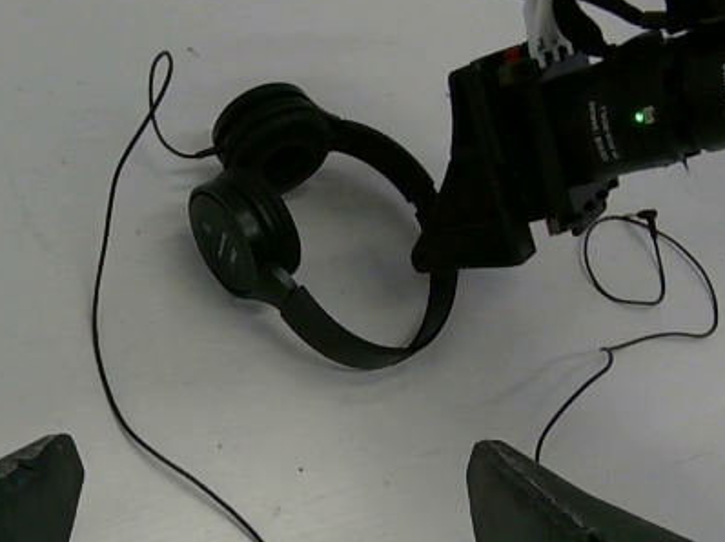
Along the tool axis, the headphones seen at (246, 237) sits beyond the tool tip by 20.6 cm.
Aligning the TCP with the headband seen at (347, 341) requires a shift to the right.
The headband seen at (347, 341) is at a depth of 38.9 cm.
In the left-right direction, the headphones seen at (246, 237) is displaced from the claw by 2.2 cm left.
